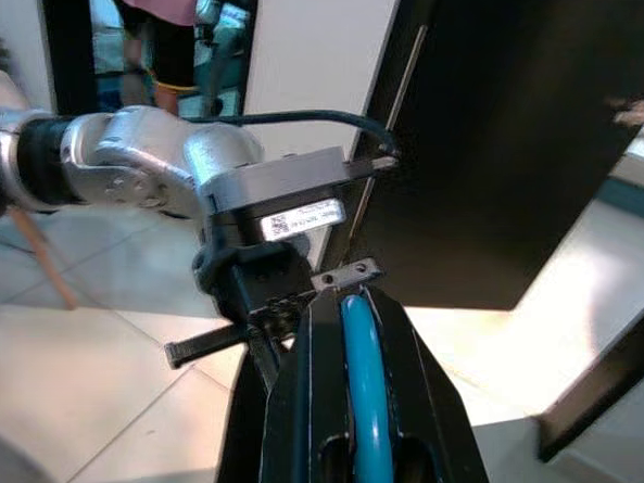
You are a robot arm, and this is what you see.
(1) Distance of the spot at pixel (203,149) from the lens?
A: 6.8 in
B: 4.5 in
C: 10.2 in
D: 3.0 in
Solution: C
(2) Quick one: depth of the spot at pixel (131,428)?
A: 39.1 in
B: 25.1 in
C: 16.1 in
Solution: A
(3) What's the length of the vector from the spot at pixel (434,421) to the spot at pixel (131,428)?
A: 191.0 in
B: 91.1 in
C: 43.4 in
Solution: C
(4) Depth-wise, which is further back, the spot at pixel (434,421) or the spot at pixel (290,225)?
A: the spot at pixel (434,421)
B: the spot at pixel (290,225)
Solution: B
